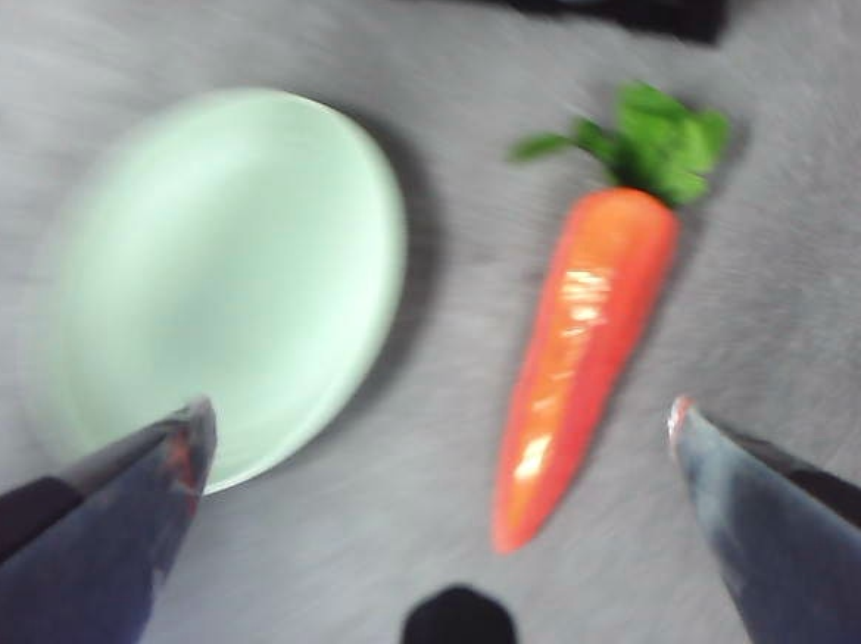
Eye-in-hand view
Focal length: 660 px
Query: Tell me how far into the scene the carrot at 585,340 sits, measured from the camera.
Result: approx. 9.3 inches
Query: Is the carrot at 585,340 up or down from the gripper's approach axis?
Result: down
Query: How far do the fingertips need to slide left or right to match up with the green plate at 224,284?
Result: 4.5 inches left
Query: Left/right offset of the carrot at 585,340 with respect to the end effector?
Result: 1.9 inches right
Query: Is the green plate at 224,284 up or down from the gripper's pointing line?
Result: down
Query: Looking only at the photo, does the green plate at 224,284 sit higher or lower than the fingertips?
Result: higher
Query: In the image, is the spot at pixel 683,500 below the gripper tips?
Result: yes
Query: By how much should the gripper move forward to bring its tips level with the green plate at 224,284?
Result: approx. 7.9 inches
